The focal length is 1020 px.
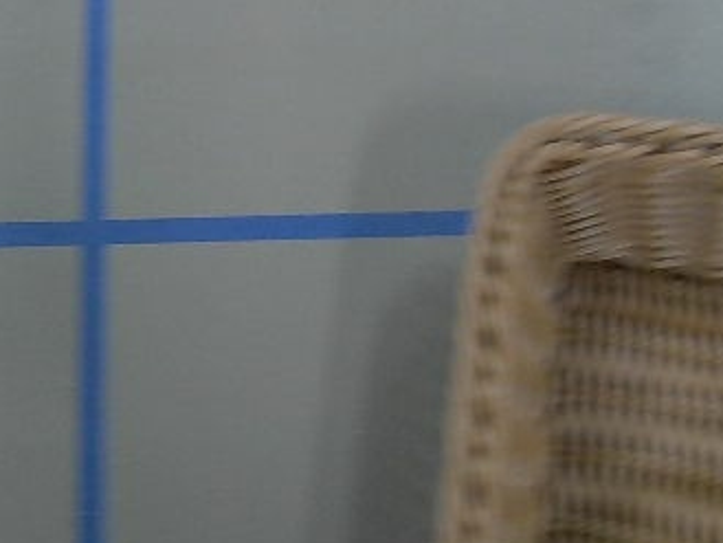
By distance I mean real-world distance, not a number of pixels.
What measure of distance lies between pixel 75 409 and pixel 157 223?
7.9 centimetres

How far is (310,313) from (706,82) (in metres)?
0.181

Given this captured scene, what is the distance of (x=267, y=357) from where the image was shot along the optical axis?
0.386 m

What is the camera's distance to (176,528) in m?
0.372

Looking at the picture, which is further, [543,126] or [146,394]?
[146,394]

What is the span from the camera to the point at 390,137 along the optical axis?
0.408 meters

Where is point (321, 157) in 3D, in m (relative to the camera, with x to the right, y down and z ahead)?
(-0.016, -0.045, 0.405)

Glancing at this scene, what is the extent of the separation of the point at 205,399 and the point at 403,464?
0.252ft

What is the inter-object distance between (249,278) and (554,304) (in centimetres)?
11.4

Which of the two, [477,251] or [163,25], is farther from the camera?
[163,25]

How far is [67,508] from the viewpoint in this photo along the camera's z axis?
1.226 ft

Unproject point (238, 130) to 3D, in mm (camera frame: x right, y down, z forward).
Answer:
(-49, -57, 407)

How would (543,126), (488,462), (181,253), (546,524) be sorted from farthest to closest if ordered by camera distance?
(181,253)
(546,524)
(543,126)
(488,462)

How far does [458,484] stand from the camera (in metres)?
0.315

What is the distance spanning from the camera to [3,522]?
1.222 feet

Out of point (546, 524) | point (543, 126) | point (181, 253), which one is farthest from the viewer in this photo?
point (181, 253)

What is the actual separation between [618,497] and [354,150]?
0.524 feet

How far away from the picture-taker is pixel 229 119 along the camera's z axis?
408 mm

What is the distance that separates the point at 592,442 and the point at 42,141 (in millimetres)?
240

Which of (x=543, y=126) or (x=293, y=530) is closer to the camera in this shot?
(x=543, y=126)

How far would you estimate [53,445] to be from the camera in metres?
0.379

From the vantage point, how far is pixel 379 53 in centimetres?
41.5

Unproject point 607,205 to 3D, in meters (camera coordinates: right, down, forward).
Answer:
(0.083, -0.023, 0.360)
